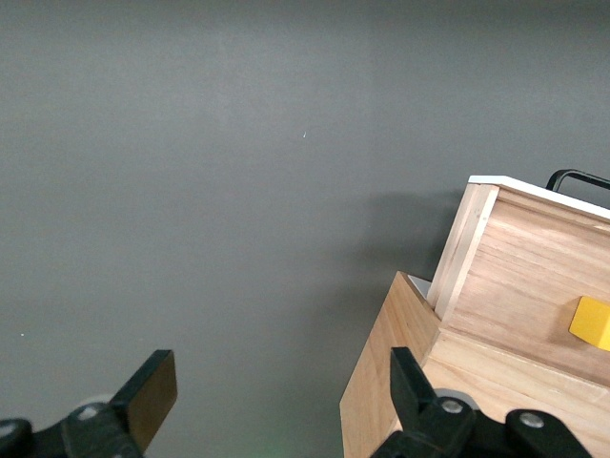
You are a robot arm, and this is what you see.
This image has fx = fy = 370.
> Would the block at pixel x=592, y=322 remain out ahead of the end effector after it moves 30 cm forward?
no
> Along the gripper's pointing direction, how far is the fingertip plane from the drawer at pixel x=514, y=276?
29 cm
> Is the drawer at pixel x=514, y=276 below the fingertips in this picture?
no
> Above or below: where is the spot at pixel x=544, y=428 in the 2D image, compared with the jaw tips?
below
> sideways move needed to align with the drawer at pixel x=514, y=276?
right by 26 cm
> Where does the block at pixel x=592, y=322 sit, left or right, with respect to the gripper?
right
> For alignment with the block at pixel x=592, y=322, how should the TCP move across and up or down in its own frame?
right by 34 cm; down by 6 cm
